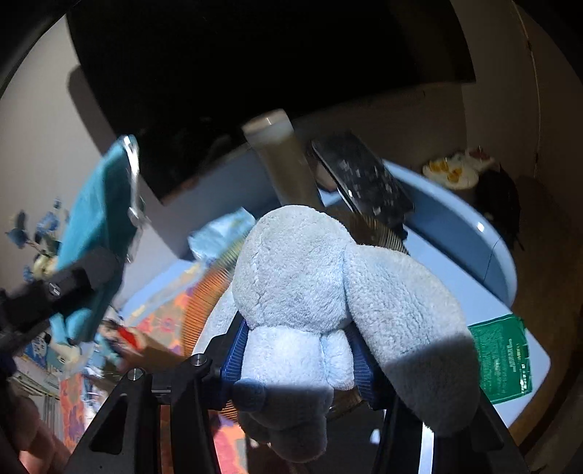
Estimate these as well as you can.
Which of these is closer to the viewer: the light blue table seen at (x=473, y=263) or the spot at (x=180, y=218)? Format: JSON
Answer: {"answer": "light blue table seen at (x=473, y=263)"}
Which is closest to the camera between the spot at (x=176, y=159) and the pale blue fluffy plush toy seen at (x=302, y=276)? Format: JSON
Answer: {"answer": "pale blue fluffy plush toy seen at (x=302, y=276)"}
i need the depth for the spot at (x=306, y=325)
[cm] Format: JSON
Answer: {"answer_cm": 8.9}
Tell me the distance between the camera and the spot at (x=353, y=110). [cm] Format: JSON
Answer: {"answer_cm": 44.4}
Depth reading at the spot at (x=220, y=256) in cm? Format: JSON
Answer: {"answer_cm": 31.3}
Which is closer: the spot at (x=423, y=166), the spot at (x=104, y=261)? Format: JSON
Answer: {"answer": "spot at (x=104, y=261)"}
